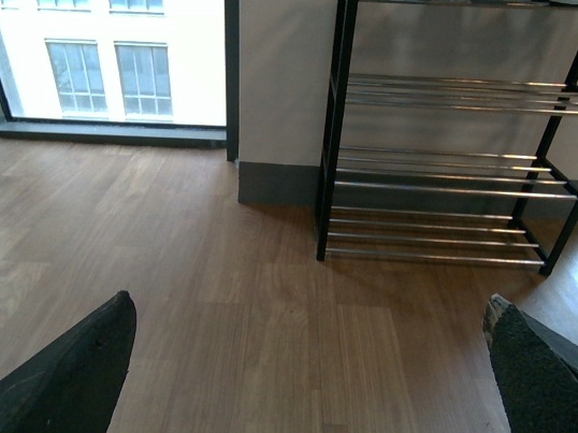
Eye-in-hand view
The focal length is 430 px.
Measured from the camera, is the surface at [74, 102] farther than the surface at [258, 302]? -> yes
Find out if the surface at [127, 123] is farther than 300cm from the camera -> no
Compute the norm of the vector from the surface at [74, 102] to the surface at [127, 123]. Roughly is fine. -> 21cm
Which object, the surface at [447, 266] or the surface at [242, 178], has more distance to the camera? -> the surface at [242, 178]
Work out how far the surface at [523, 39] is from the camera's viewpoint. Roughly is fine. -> 89cm
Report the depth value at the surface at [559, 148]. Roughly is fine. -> 105cm
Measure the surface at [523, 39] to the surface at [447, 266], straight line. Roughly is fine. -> 49cm
